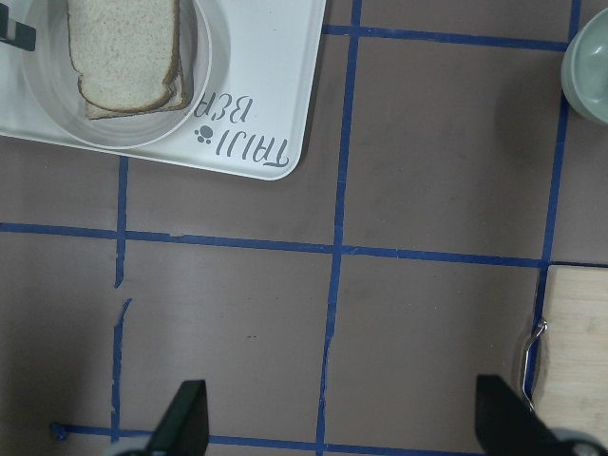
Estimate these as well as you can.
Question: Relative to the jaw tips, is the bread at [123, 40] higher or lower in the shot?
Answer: Higher.

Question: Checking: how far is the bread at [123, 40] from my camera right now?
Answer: Approx. 435 millimeters.

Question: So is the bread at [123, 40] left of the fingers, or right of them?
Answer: Left.

